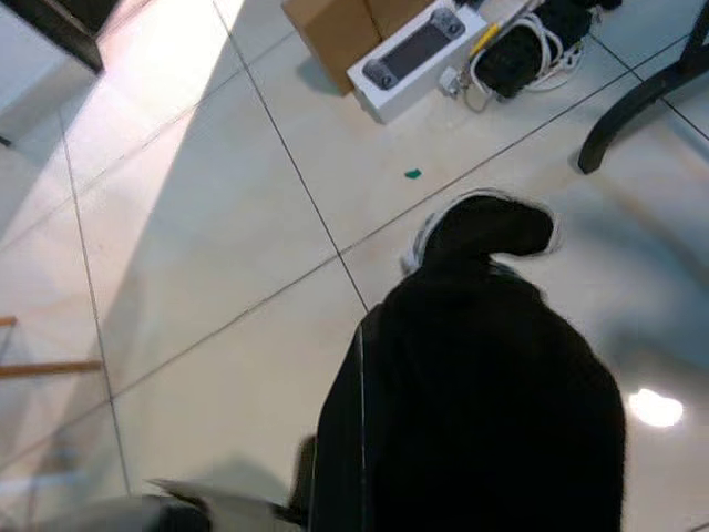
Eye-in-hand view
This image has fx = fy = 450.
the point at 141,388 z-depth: 0.88 m.
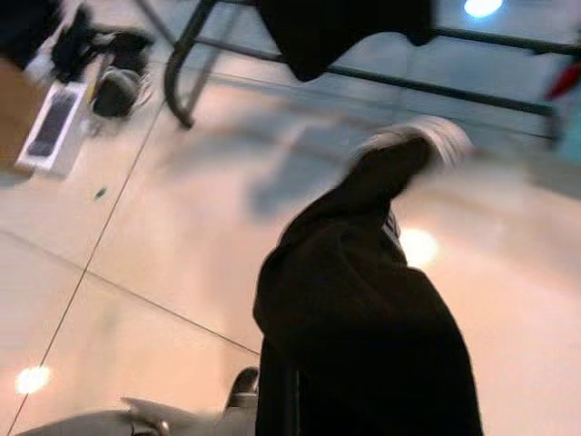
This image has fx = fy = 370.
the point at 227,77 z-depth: 0.89 m.
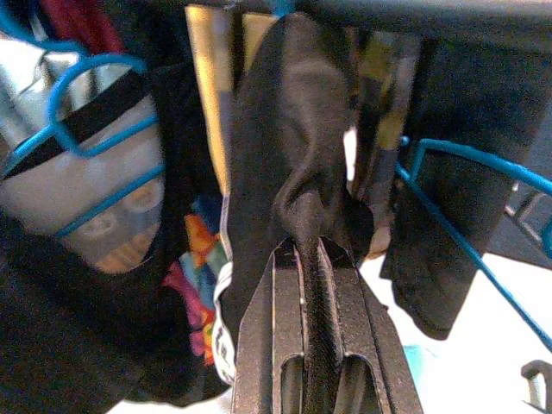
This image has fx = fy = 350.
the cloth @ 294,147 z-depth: 0.12 m.
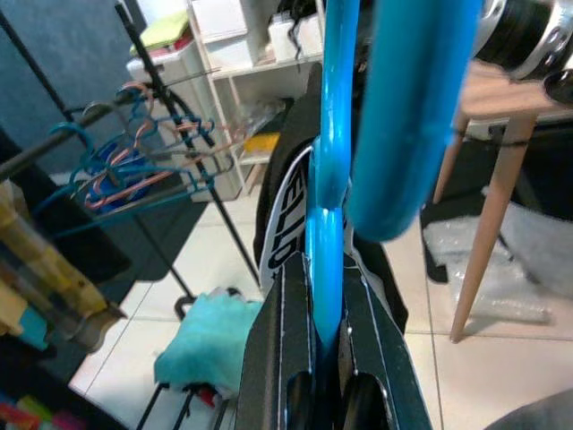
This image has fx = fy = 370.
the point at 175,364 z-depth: 0.91 m.
